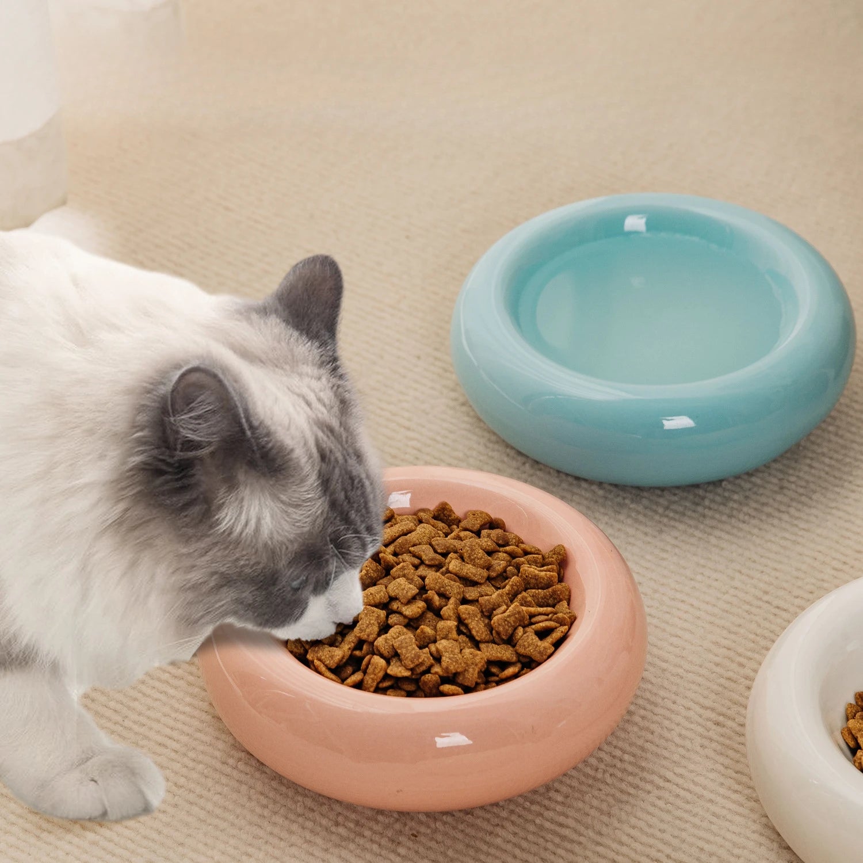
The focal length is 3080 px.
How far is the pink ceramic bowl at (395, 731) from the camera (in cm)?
108.4
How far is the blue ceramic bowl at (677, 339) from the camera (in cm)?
128.5
